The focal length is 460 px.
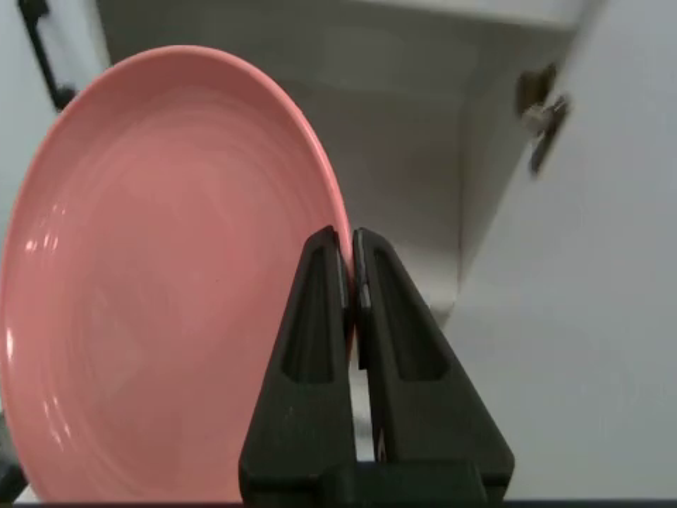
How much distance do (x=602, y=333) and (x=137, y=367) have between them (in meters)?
0.229

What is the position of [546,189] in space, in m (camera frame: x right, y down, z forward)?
(0.144, -0.044, 0.323)

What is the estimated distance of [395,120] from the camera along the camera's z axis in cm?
72.9

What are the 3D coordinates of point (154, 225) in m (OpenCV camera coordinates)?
(-0.072, -0.011, 0.179)

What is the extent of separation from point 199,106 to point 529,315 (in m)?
0.264

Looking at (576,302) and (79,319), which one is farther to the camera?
(576,302)

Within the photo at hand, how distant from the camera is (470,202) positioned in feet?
1.827

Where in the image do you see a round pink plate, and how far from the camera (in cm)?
(162,268), 17.8 cm

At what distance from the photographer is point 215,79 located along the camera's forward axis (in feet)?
0.508

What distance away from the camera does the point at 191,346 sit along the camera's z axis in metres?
0.172

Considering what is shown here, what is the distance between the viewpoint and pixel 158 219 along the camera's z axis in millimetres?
178

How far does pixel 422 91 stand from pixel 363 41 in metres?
0.129

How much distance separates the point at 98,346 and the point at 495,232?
333mm

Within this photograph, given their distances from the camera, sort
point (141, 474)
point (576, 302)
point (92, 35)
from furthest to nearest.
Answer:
point (92, 35), point (576, 302), point (141, 474)

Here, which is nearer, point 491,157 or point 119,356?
point 119,356

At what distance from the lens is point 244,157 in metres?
0.158

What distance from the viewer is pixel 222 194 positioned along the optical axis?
16.6 centimetres

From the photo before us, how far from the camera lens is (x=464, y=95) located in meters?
0.773
